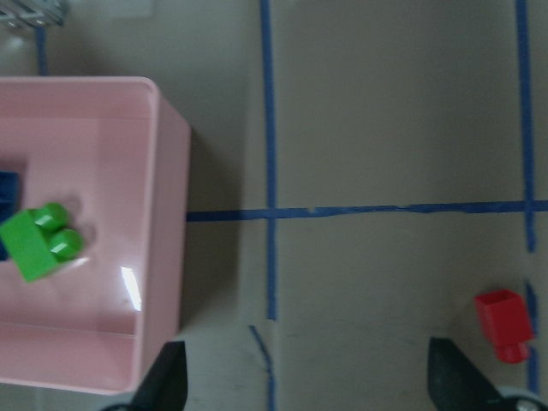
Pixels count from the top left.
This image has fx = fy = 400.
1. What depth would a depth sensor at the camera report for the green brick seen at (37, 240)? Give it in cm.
38.2cm.
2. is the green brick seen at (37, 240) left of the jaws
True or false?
True.
